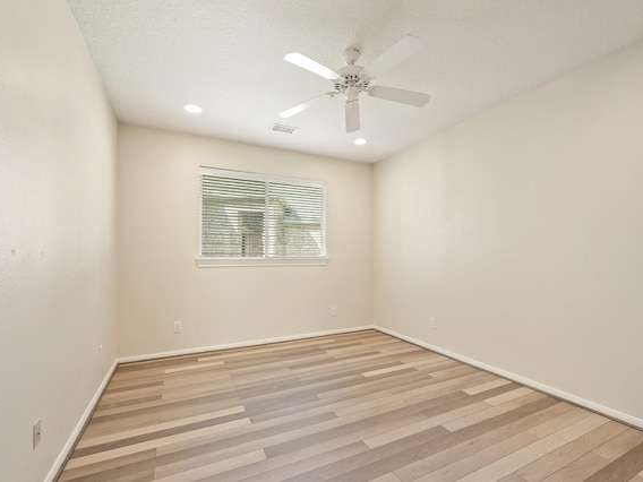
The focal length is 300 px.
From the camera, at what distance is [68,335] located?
175 cm

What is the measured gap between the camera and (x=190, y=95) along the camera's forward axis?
8.87ft

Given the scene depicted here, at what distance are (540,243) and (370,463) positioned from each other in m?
2.21

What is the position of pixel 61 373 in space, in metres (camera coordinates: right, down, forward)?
(-1.44, 0.74, 1.66)

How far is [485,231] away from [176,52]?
10.2ft

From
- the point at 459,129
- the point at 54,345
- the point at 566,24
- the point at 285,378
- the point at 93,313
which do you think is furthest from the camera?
the point at 459,129

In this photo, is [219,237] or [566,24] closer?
[566,24]

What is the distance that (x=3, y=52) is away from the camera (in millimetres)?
1109

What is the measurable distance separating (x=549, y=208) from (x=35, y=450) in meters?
3.64

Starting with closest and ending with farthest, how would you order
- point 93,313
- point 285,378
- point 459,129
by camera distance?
point 93,313 → point 285,378 → point 459,129

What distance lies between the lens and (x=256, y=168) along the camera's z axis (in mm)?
3943

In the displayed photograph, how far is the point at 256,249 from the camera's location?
3.97 meters

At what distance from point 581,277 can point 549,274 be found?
0.22 metres

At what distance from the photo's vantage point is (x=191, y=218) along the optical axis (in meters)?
3.60

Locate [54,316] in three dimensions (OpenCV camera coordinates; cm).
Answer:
(-138, 39, 156)

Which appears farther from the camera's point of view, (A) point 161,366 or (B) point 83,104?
(A) point 161,366

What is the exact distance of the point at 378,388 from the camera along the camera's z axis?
2.63 meters

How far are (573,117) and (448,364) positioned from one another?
2504 millimetres

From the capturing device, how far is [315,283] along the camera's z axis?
4.28 m

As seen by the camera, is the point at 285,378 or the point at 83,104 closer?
the point at 83,104

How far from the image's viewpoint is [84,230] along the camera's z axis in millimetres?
2073

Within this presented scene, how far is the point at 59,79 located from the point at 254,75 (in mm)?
1257

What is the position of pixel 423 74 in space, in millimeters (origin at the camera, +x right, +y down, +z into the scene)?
(812, -1325, 2412)
